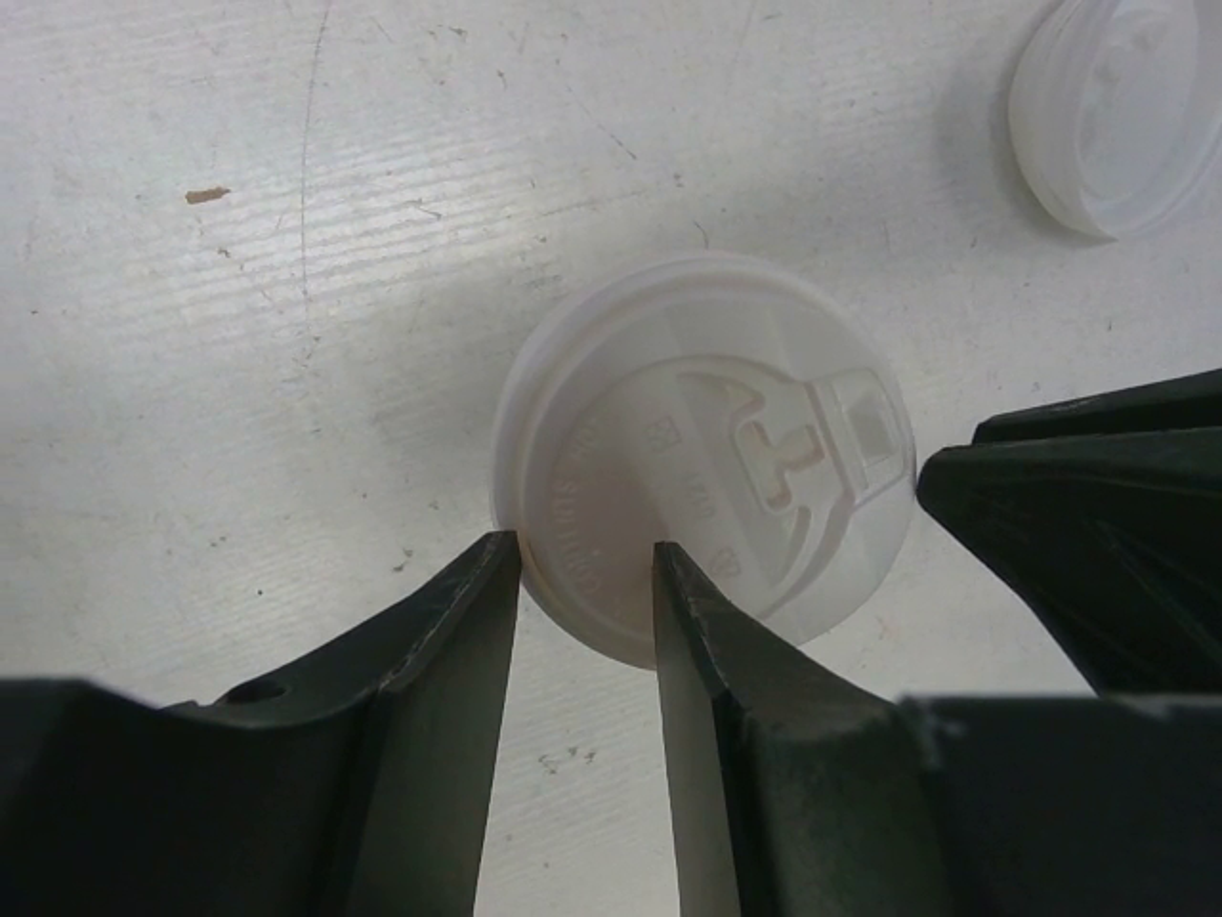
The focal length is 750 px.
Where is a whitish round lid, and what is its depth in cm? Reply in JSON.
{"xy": [697, 402], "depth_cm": 14.1}
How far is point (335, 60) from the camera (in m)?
0.221
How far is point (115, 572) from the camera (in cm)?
24.4
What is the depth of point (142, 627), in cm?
25.0
